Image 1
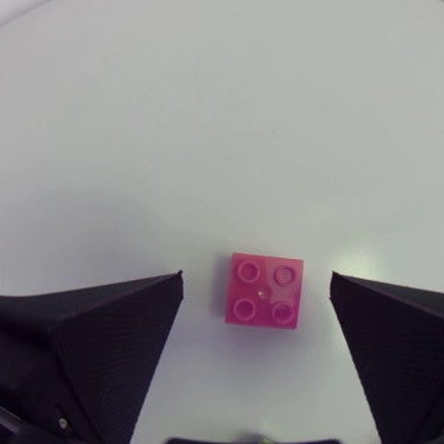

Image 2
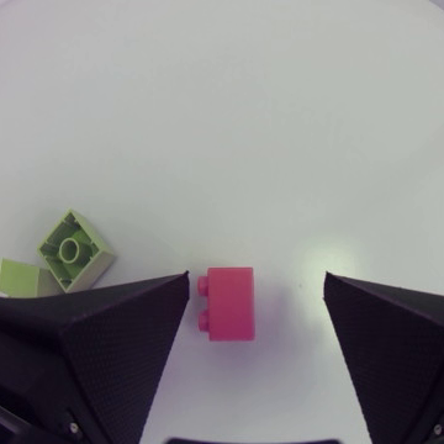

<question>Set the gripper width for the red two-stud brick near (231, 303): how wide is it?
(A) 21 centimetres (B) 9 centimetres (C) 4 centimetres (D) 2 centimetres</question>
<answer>D</answer>
